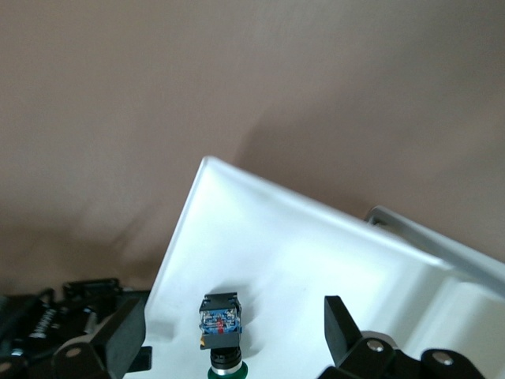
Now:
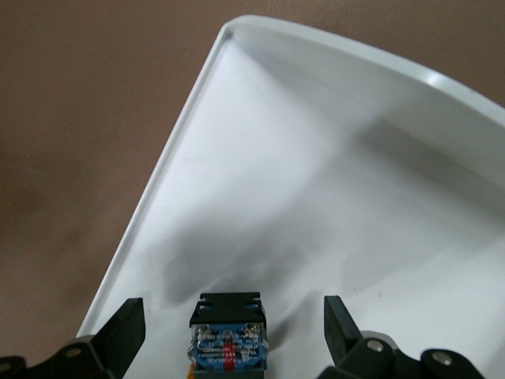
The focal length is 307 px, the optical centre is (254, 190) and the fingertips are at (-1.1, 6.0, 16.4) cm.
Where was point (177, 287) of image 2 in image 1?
[191, 292]
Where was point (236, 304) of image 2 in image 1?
[223, 299]
